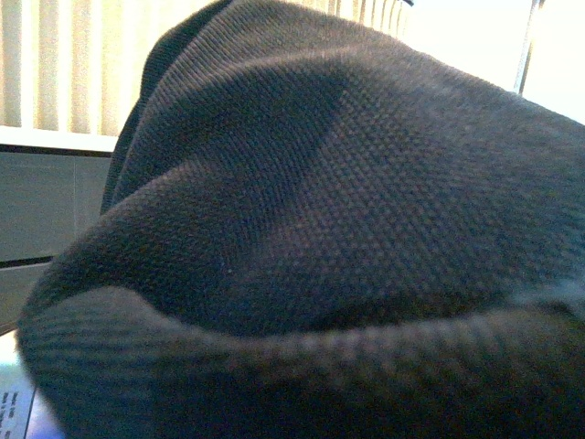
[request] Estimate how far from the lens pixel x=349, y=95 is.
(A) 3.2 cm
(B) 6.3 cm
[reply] B
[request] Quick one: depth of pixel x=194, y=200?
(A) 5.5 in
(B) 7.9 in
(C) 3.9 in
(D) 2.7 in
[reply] D
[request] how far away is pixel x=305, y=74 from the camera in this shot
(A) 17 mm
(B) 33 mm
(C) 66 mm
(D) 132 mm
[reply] C
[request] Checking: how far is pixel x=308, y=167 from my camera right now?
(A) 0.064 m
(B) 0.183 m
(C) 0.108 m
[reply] A
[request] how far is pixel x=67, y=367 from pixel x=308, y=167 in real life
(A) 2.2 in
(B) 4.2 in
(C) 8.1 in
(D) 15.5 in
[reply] A
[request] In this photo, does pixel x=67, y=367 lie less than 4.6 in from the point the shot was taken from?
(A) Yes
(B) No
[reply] A
